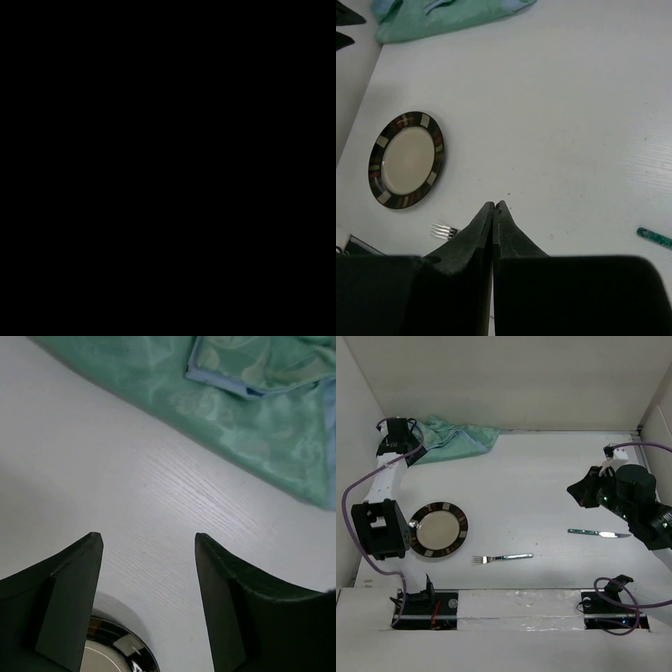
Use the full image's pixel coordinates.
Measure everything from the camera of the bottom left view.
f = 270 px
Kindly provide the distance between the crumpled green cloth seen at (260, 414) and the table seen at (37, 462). Approximately 0.247 m
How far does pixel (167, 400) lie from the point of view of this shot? Approximately 0.282 m
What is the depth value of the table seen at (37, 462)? Approximately 0.273 m
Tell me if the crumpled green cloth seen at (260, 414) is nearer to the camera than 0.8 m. Yes
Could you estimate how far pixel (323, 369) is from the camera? Approximately 0.312 m
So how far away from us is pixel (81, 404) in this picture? Approximately 0.280 m
